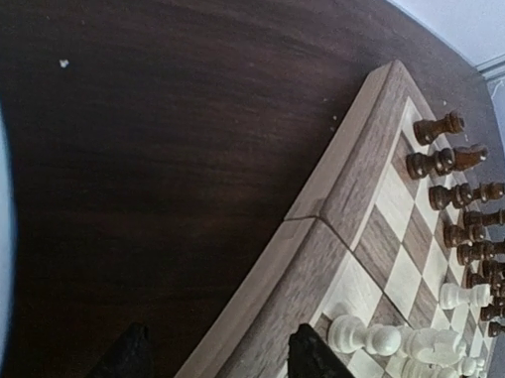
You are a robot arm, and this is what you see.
The three-part move needed to put the fingertips on the white pawn located at (348, 333) is 50 millimetres to the right, 19 millimetres down and 14 millimetres forward.
The off-center distance of the board located at (357, 247) from the gripper centerline is 60 millimetres to the right.
Depth-wise, along the approach, the board located at (357, 247) lies in front of the fingers by 46 millimetres.
